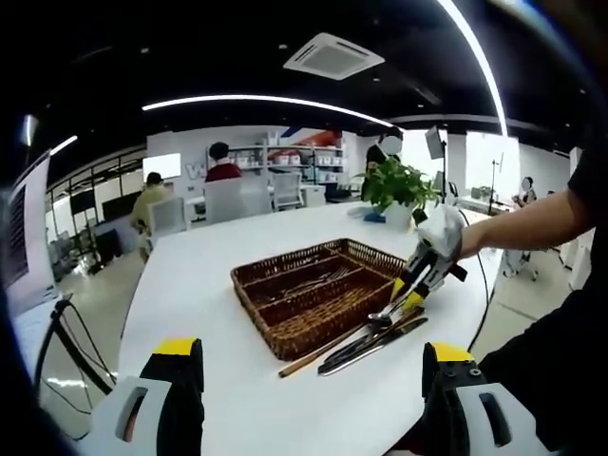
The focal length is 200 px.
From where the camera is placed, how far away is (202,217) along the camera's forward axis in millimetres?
3017

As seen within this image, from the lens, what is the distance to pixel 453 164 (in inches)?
139.10

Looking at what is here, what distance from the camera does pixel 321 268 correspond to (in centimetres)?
47.6

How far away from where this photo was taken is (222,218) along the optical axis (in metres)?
1.15

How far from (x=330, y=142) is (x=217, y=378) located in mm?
5899

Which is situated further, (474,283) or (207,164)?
(207,164)

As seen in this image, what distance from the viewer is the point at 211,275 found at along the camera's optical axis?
1.659 ft

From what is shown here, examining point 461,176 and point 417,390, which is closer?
point 417,390

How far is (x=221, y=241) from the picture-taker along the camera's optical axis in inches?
30.52

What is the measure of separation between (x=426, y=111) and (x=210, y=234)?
474.5cm

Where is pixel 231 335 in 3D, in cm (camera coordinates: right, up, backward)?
(-14.6, -15.7, -30.3)

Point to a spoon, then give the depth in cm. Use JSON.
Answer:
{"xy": [383, 316], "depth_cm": 32.5}

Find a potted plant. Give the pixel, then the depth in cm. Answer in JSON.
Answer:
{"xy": [397, 185], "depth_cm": 77.2}

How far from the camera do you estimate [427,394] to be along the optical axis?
64 mm

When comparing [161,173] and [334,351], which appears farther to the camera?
[161,173]

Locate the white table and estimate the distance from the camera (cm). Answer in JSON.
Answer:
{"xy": [200, 286], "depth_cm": 45.0}

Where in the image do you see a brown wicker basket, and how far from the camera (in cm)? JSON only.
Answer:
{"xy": [313, 328], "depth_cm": 26.6}

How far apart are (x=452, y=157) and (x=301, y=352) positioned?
5033 millimetres

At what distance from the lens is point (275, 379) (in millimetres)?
228

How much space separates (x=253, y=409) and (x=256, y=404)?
0.01m

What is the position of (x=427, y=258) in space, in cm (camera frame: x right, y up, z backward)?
(21.0, -2.5, -33.6)
